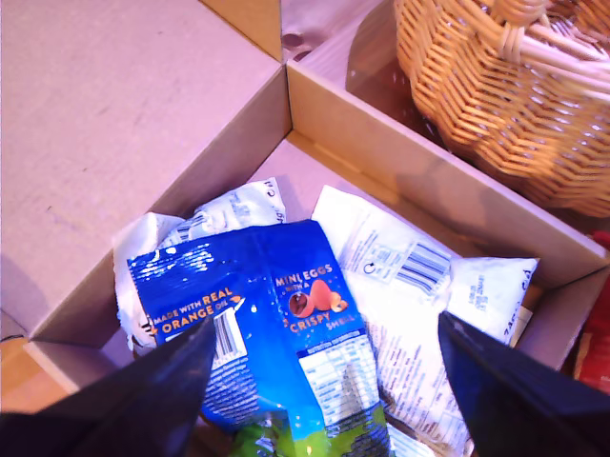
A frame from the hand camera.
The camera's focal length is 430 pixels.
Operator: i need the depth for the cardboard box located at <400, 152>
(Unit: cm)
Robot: approximately 24.2 cm
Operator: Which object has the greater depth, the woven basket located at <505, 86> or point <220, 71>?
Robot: point <220, 71>
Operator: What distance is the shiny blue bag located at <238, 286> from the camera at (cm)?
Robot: approximately 21.4 cm
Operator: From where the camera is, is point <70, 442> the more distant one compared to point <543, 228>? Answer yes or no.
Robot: no
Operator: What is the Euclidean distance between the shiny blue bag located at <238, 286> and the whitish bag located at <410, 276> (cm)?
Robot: approximately 9.3 cm
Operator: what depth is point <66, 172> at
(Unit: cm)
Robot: approximately 21.8 cm
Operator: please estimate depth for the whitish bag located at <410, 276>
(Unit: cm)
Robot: approximately 23.5 cm
